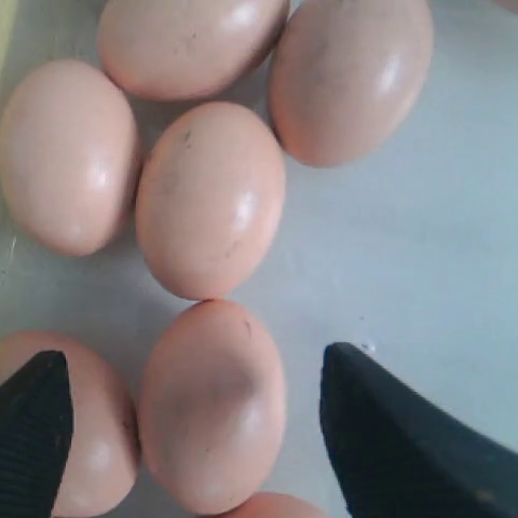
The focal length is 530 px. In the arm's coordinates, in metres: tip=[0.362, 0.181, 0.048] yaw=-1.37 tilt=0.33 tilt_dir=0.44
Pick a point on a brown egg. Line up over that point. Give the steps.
Brown egg: at (212, 407)
Spot straight below the gripper: (197, 364)
Offset right in the image: about 0.004 m
Offset up in the image: about -0.009 m
Image right, in the arm's axes = (cos(yaw), sin(yaw)) = (cos(-1.37), sin(-1.37)) = (0.199, -0.980)
Image up, in the arm's axes = (-sin(yaw), cos(yaw)) = (0.980, 0.199)
Move = offset right * image right + offset up * image up = 0.004 * (0.199, -0.980) + (-0.009) * (0.980, 0.199) = (-0.008, -0.006) m
New position = tip + move = (0.362, 0.181) + (-0.008, -0.006) = (0.354, 0.175) m
Length of the move = sqrt((-0.008)^2 + (-0.006)^2) = 0.010 m
Already lined up (within 0.02 m)? 0.010 < 0.02, so yes
